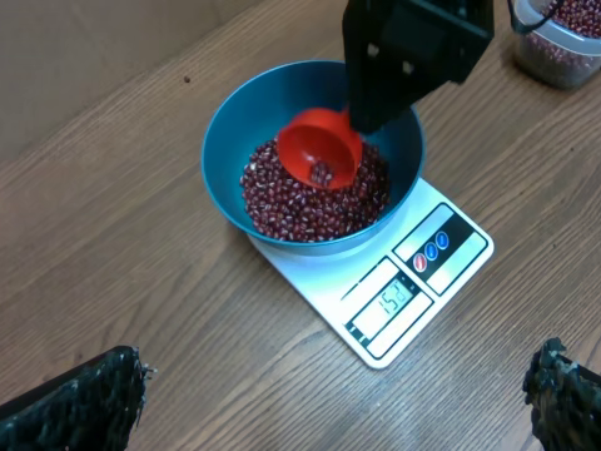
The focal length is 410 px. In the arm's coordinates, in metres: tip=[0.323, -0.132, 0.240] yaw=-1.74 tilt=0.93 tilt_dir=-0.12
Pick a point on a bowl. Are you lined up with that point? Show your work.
Bowl: at (220, 150)
Where the gripper would land, going straight down: (359, 414)
Gap right in the picture ≈ -0.106 m
Gap up in the picture ≈ 0.189 m
Picture right, in the arm's axes = (cos(yaw), sin(yaw)) = (cos(-1.74), sin(-1.74)) = (-0.168, -0.986)
Picture up, in the arm's axes = (-sin(yaw), cos(yaw)) = (0.986, -0.168)
Move = gap right × picture right + gap up × picture up = -0.106 × (-0.168, -0.986) + 0.189 × (0.986, -0.168) = (0.204, 0.073) m
Target = tip + move = (0.323, -0.132) + (0.204, 0.073) = (0.527, -0.059) m
Length of the move = √(0.204² + 0.073²) = 0.217 m
Lined up (within 0.02 m)? 0.217 ≥ 0.02, so no
